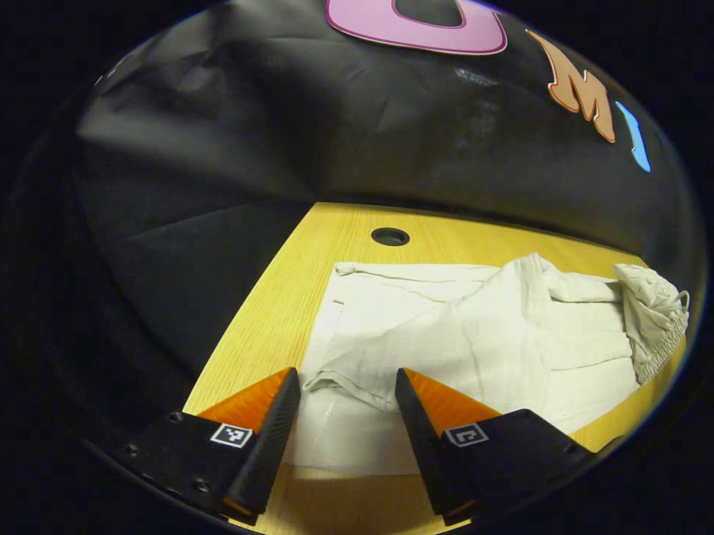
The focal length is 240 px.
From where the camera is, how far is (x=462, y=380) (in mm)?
139

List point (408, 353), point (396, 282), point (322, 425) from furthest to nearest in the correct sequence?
point (396, 282) > point (408, 353) > point (322, 425)

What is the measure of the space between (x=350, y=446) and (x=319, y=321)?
0.387 ft

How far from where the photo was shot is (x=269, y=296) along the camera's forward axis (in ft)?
0.722

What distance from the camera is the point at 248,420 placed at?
7.7 cm

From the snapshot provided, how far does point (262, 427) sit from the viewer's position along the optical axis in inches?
2.92

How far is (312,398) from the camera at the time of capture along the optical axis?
131 mm

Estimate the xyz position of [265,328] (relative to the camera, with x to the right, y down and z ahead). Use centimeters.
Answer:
(-7.7, 5.9, 18.4)

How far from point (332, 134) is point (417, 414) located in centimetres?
39.0

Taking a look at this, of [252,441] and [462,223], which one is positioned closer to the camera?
[252,441]

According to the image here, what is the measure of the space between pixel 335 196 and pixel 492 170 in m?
0.280

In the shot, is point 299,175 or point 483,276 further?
point 299,175

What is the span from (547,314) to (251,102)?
0.499 meters

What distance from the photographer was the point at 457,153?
30.9 centimetres

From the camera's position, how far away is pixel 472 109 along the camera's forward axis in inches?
9.60

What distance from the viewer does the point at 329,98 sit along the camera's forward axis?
0.861 feet

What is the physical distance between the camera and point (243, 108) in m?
0.264

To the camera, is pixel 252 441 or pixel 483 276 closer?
pixel 252 441

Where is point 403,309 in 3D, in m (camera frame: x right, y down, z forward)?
(0.041, 0.042, 0.204)

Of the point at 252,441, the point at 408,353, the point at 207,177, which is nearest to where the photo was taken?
the point at 252,441

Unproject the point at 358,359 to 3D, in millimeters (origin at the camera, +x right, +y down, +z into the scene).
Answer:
(1, 72, 153)

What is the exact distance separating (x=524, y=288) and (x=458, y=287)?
0.236 ft

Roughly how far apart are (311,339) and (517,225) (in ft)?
1.497
